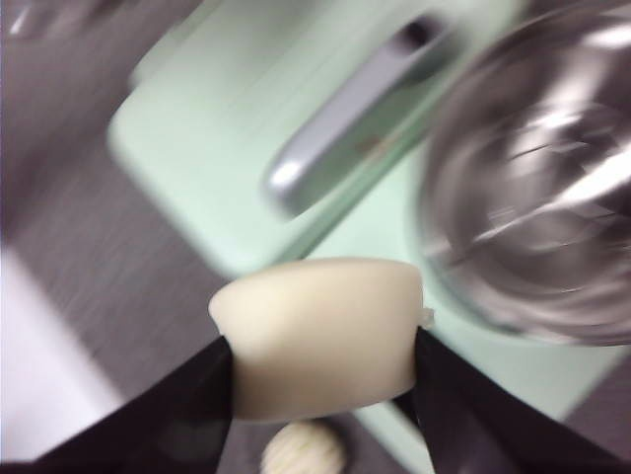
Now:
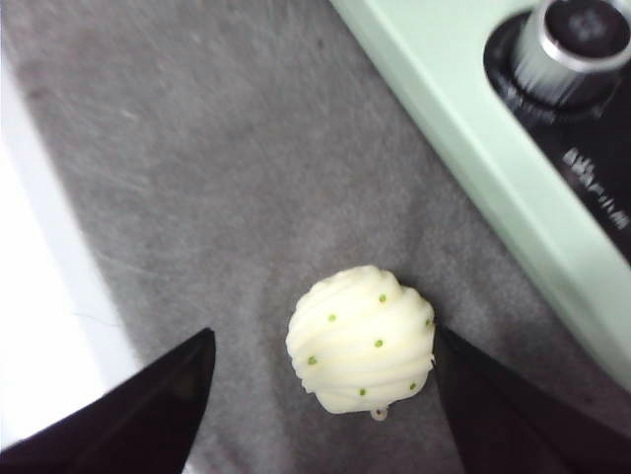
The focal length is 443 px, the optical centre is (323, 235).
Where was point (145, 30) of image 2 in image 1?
[143, 291]
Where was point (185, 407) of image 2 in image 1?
on the gripper
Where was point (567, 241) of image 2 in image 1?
[375, 410]
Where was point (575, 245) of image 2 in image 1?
[379, 411]
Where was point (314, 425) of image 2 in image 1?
out of view
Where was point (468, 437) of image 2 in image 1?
on the gripper
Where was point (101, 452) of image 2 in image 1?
on the gripper
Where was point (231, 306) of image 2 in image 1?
[236, 452]
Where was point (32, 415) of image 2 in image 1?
out of view
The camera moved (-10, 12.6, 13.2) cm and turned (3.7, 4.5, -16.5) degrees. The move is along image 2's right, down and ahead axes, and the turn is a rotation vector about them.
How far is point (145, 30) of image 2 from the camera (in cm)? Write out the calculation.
Match in image 1: (143, 291)
Lens distortion: small
With the camera's turn undone = (143, 291) rotated by (-3.7, -4.5, 16.5) degrees = (87, 261)
Shift in y = 261 - 30 = 231 px
Pixels from centre = 261 - 235 = 26 px
Depth = (focal length * move down - pixels from centre * move ahead) / shift = (443 * 12.6 - 26 * 13.2) / 231 = (5581.8 - 343.2) / 231 = 5238.6 / 231 = 22.7 cm
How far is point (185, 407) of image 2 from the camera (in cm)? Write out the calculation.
Match in image 1: it moves with the camera, so can't triangulate
Estimated depth: about 10.1 cm
